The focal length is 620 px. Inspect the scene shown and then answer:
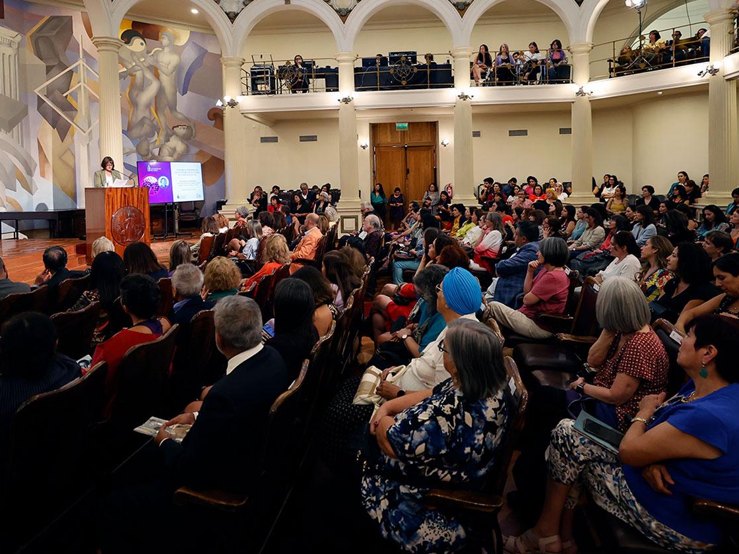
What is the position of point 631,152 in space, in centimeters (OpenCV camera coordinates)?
(675, -322, 1588)

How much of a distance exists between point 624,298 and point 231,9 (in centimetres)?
1320

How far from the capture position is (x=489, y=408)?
190 cm

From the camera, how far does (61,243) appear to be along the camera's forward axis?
41.8ft

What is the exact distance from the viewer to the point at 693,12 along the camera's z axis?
48.6 ft

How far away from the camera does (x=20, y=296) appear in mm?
3636

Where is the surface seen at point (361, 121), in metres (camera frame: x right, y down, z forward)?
(-0.23, -4.18, 16.50)

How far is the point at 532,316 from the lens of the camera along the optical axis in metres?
4.24

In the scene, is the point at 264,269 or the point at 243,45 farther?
the point at 243,45

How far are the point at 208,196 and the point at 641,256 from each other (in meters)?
13.1

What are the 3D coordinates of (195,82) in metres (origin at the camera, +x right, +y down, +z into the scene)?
(-4.48, -5.02, 15.89)

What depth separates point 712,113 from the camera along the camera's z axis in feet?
37.6

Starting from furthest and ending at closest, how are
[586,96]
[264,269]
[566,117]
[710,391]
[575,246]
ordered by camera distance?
[566,117], [586,96], [575,246], [264,269], [710,391]

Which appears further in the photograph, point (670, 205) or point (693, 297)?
point (670, 205)

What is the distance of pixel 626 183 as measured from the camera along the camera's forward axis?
16042mm

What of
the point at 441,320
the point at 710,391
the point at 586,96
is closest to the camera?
the point at 710,391

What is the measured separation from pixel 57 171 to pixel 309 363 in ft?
45.9

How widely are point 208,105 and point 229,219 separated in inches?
153

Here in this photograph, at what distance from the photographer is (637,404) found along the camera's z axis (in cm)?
250

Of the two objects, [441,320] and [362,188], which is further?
[362,188]

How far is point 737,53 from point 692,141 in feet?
11.1

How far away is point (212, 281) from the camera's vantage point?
3.84 metres

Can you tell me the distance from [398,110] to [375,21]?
282 cm
